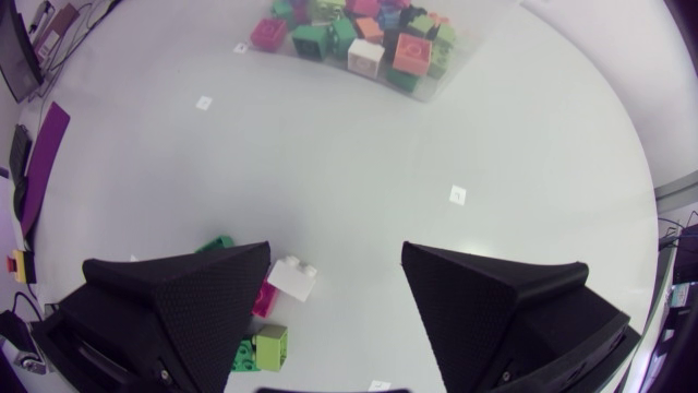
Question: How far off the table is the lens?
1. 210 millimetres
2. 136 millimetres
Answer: 1

